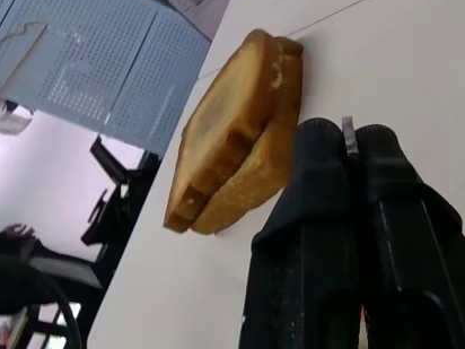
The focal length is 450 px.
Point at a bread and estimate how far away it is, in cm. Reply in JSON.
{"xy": [263, 173], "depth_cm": 25.6}
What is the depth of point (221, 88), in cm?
33.5
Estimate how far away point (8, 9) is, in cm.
130.8
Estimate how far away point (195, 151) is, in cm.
31.9
